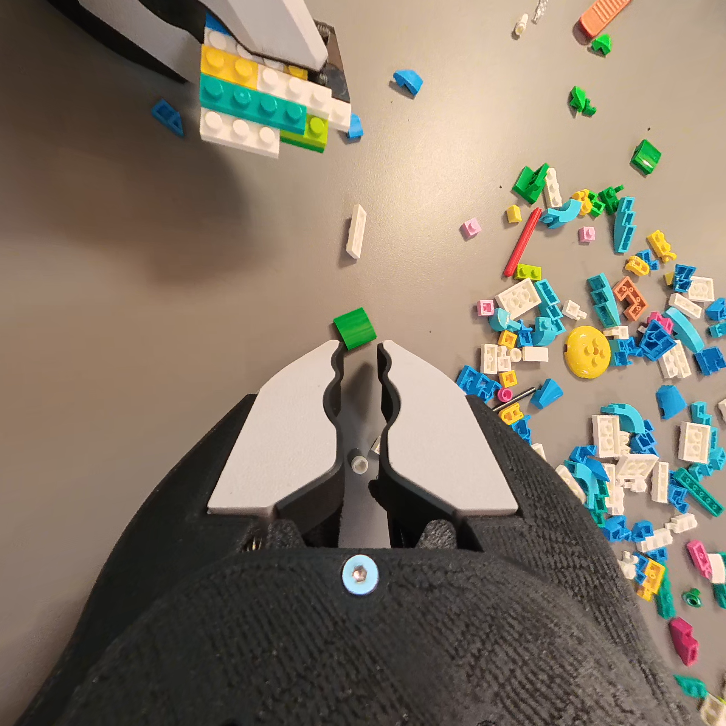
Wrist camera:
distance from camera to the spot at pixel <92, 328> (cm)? 12.4 centimeters
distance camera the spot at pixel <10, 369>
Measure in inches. 4.6 inches
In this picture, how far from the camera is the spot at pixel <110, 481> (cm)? 12.2 centimeters
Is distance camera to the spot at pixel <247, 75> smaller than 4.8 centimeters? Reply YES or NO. NO
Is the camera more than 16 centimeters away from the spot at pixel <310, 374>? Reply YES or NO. NO
